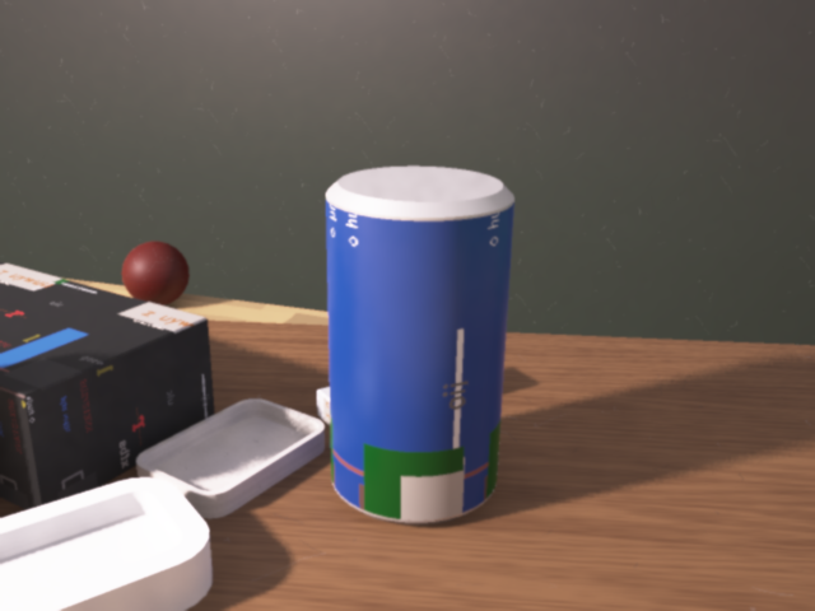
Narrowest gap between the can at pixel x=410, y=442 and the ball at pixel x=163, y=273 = 20.1 centimeters
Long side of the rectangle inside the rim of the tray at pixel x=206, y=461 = 6.5 centimeters
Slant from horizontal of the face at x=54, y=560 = 0 degrees
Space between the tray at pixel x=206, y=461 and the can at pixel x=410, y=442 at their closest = 1.2 centimeters
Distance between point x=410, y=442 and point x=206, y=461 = 10.0 centimeters
